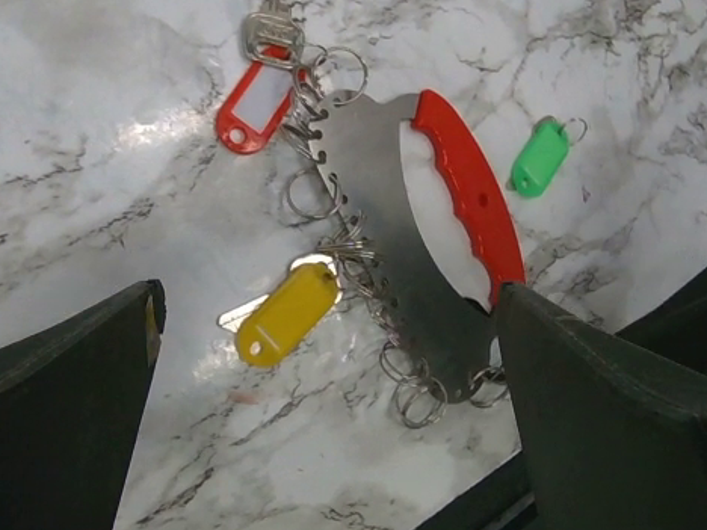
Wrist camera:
Question: If the red handle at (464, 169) is struck on the side facing toward the yellow-headed key at (269, 334), which way does it get knocked from the camera's view, left or right?
Answer: right

Question: Would taping a card over the right half of the image leave the red handle mostly uncovered?
Answer: no

Question: If you convert top-origin pixel y to y-up coordinates using y' = height - y, which has the larger y', the yellow-headed key at (269, 334) or the red handle?
Answer: the red handle

